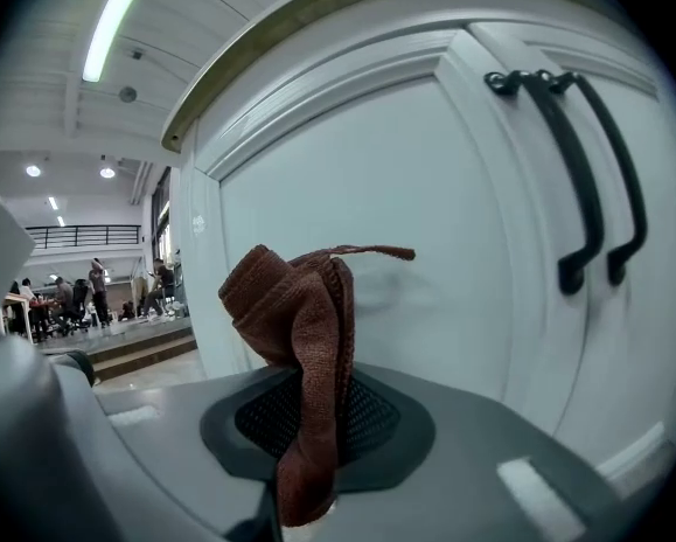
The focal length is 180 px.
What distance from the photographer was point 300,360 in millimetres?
78

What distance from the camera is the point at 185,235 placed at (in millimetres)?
166

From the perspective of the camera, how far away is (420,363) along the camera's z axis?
86mm

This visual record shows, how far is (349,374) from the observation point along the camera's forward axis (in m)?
0.081

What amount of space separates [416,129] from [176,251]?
12.614 feet

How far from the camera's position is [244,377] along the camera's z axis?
0.069 m

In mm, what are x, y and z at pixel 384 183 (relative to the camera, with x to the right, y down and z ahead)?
(25, -46, 88)

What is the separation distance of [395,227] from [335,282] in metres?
0.042

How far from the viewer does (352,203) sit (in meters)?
0.096

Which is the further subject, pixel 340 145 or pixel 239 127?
pixel 239 127

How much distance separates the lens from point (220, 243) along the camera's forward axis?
0.139 metres

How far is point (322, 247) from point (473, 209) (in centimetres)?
8.3

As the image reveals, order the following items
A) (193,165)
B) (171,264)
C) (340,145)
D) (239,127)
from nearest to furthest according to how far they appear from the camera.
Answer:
(340,145) → (239,127) → (193,165) → (171,264)

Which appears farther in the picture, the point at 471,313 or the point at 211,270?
the point at 211,270

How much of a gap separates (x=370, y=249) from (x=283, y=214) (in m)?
0.065

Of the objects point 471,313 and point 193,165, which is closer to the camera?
point 471,313

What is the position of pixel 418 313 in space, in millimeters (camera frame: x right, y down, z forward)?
(42, 22, 86)

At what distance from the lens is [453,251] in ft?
0.256

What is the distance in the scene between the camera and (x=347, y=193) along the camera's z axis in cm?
9.6

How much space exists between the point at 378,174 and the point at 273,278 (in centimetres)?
7.8

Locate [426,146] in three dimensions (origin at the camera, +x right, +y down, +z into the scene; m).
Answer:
(0.048, -0.066, 0.078)

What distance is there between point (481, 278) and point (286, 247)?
0.372 ft

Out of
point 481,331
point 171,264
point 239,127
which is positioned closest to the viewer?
point 481,331
